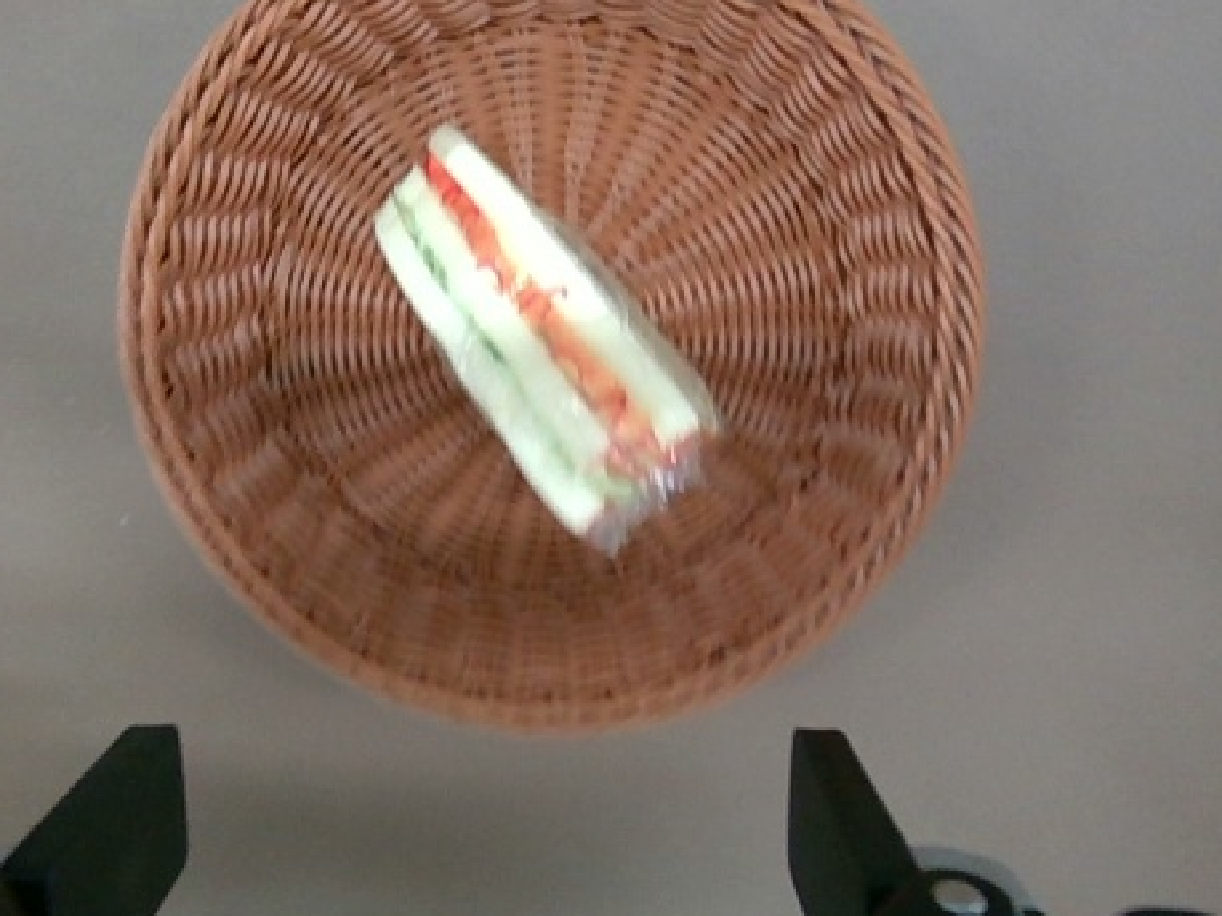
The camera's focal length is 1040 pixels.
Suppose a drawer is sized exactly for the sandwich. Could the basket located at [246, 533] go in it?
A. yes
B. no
B. no

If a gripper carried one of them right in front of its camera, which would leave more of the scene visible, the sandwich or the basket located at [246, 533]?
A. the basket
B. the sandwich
B. the sandwich

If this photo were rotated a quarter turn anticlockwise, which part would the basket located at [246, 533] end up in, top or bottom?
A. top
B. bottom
B. bottom

